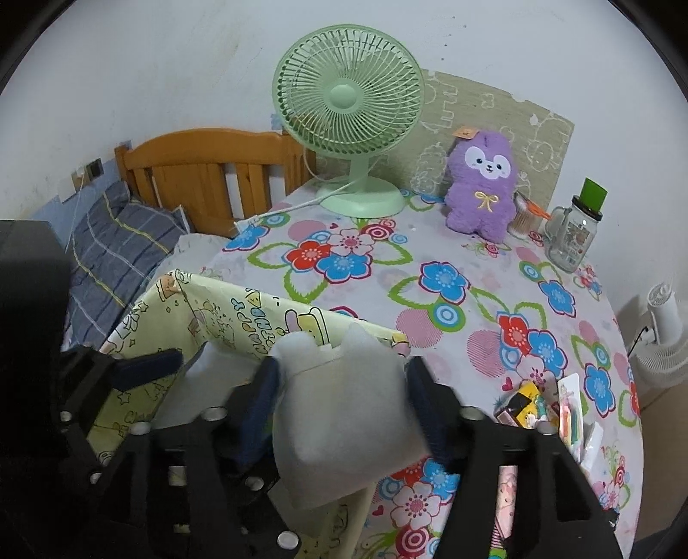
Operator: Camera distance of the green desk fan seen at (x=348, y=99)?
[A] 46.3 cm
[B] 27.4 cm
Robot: B
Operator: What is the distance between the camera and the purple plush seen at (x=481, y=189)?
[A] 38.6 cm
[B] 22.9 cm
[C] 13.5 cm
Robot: A
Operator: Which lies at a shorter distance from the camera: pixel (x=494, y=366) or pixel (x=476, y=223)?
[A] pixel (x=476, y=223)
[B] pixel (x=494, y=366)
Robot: B
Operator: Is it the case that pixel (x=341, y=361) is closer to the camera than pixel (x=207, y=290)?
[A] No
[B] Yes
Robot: B
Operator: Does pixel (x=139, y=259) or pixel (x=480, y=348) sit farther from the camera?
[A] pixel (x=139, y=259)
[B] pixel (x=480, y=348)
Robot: A
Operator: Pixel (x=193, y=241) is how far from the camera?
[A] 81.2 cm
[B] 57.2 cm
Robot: B
